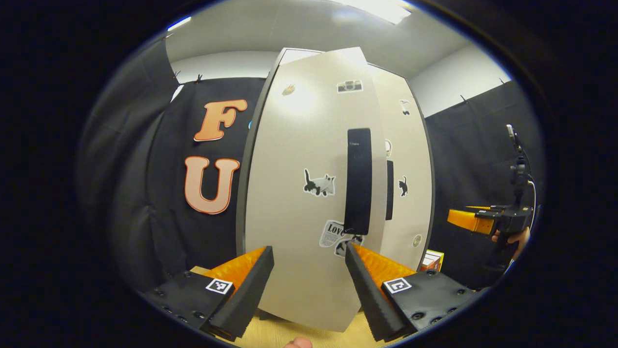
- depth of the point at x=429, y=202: 33.5 cm
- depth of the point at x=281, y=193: 26.2 cm
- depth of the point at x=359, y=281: 8.3 cm
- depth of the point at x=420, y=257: 30.1 cm
